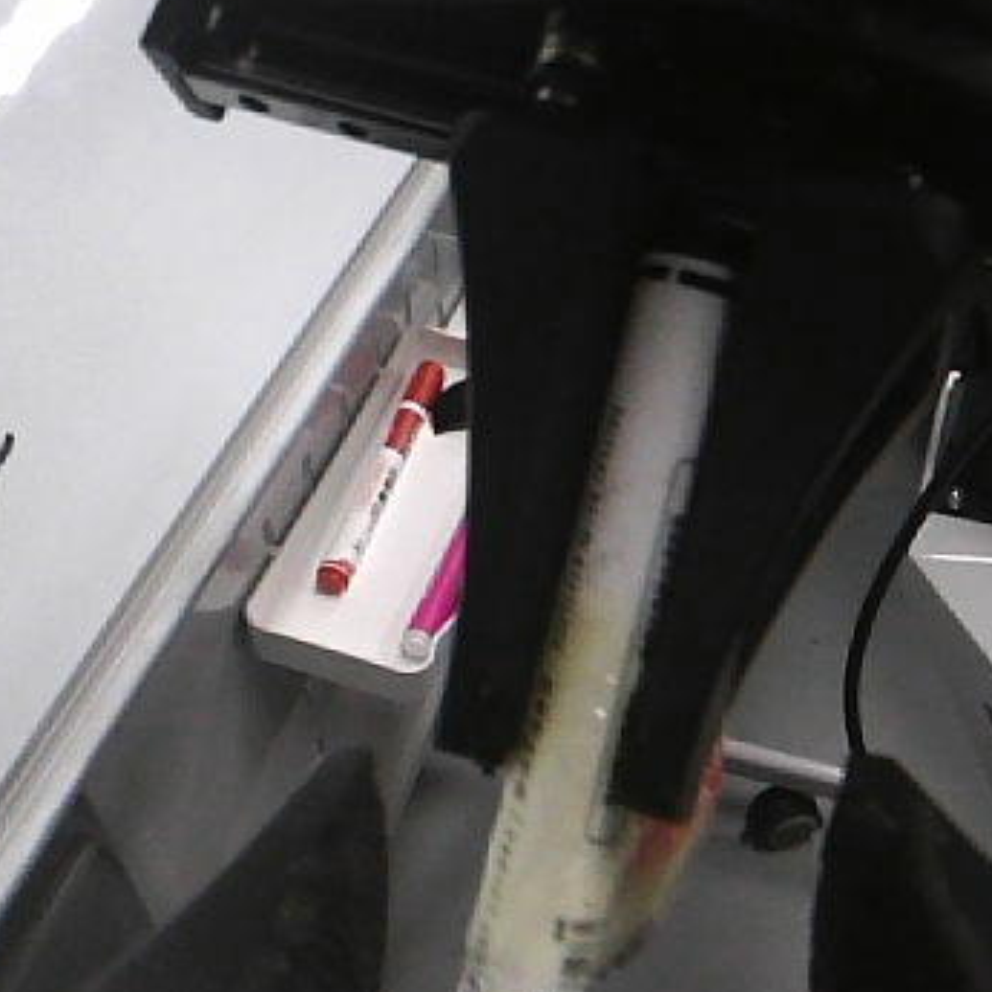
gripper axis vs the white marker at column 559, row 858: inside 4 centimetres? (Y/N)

Y

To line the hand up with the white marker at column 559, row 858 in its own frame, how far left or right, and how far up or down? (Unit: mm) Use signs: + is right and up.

[-4, -23]

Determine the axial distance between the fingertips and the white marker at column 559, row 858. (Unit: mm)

31

